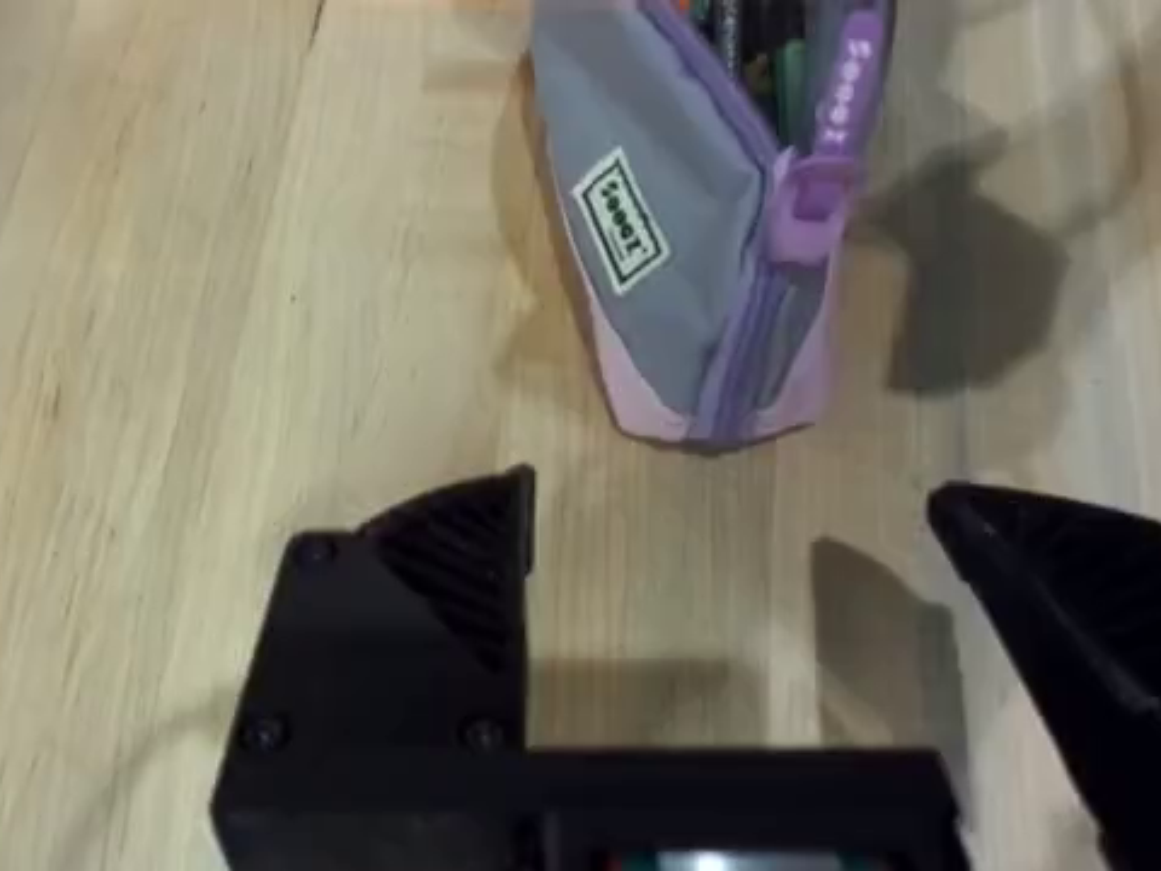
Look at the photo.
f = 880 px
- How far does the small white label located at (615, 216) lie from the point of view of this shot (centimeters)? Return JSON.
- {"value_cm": 25.9}
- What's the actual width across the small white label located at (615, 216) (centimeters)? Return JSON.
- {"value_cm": 1.9}
